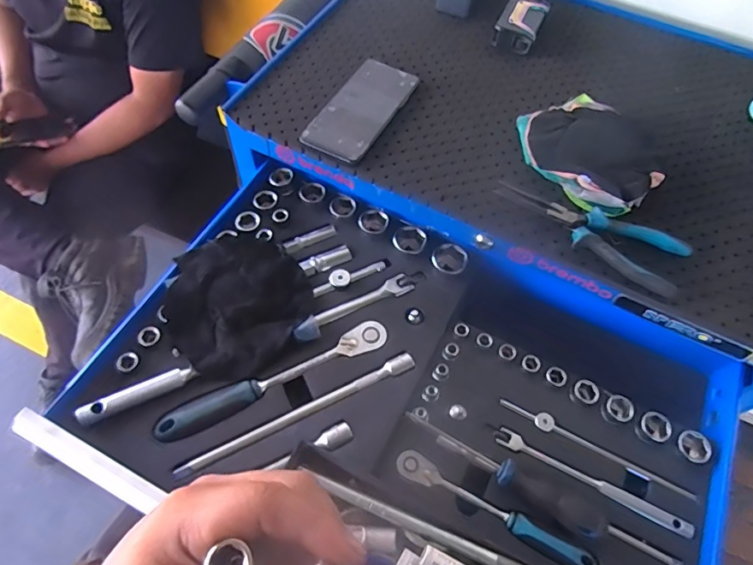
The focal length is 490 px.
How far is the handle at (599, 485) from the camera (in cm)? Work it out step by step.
Edges: (495, 432), (695, 533)
Physical size across the view ≈ 21.1 cm
Size in the image = √((695 − 495)² + (533 − 432)²) = 224 px
Distance from the camera = focal length × physical size ÷ size in the image = 490 × 21.1 ÷ 224 = 46.2 cm
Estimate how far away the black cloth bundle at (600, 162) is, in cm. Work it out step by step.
Edges: (519, 115), (631, 210)
Physical size across the view ≈ 16.5 cm
Size in the image = √((631 − 519)² + (210 − 115)²) = 147 px
Distance from the camera = focal length × physical size ÷ size in the image = 490 × 16.5 ÷ 147 = 55.0 cm
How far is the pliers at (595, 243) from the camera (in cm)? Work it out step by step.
Edges: (499, 183), (676, 296)
Physical size across the view ≈ 21.3 cm
Size in the image = √((676 − 499)² + (296 − 183)²) = 210 px
Distance from the camera = focal length × physical size ÷ size in the image = 490 × 21.3 ÷ 210 = 49.7 cm
